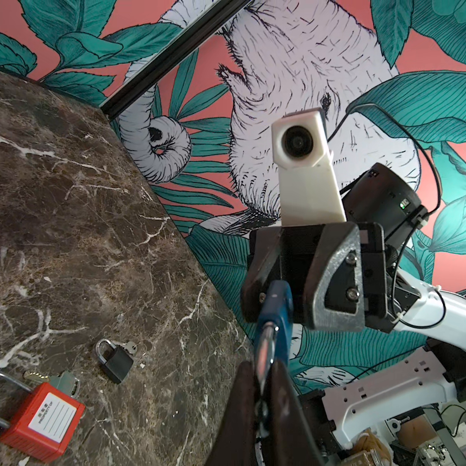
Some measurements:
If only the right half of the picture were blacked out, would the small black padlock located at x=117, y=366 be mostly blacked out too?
No.
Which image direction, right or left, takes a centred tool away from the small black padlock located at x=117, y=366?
Right.
